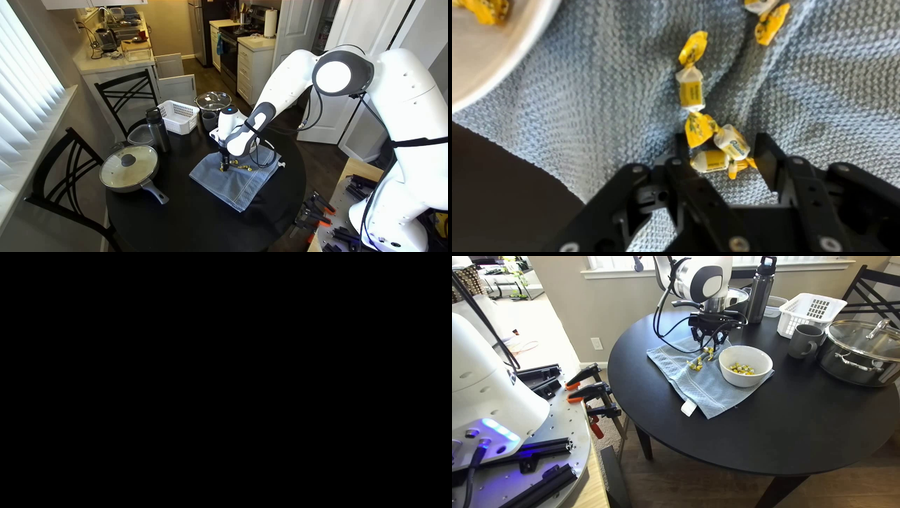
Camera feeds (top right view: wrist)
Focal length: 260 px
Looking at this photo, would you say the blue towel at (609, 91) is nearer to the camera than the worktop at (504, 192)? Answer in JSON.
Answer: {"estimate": true}
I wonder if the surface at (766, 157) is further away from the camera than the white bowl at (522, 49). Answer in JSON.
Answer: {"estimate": true}
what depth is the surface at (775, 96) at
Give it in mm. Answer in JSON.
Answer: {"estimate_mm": 162}
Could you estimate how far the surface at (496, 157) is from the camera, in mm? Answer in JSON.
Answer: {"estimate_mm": 180}
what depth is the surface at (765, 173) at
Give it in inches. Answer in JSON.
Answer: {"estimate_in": 6.0}
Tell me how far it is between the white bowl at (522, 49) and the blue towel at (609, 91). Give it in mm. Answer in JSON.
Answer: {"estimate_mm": 55}
